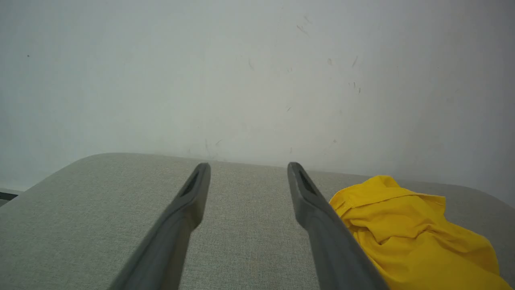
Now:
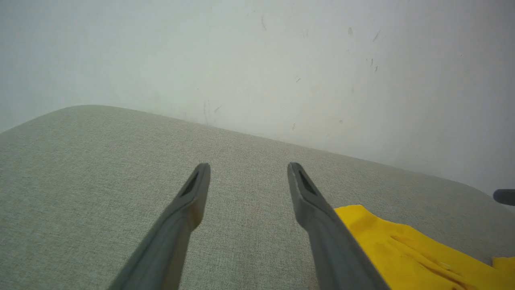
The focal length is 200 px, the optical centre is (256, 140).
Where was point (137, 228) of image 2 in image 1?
hidden
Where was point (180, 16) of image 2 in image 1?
[177, 67]
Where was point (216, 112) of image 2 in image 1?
[217, 146]
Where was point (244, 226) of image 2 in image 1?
[248, 259]
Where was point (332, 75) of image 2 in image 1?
[320, 101]
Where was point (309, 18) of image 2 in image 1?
[291, 55]
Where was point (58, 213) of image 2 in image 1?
[86, 263]
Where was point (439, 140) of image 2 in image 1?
[434, 147]
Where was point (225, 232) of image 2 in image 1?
[231, 266]
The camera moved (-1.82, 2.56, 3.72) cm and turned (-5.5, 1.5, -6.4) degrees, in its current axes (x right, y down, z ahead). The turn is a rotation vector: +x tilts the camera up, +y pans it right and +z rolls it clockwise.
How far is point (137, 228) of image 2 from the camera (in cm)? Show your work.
Same point in image 1: hidden, so can't triangulate
Estimated depth ~ 19.4 cm
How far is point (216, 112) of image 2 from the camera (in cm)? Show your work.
Same point in image 1: (217, 146)
Lens distortion: small
With the camera's turn undone = (217, 146) rotated by (5.5, -1.5, 6.4) degrees = (212, 122)
Disparity in y = 122 - 112 = 10 px
Pixels from centre = 122 - 140 = -18 px
Depth = (focal length * move down - pixels from centre * move ahead) / disparity = (200 * 2.56 - (-18) * 3.72) / 10 = (512 - (-66.96)) / 10 = 578.96 / 10 = 57.9 cm
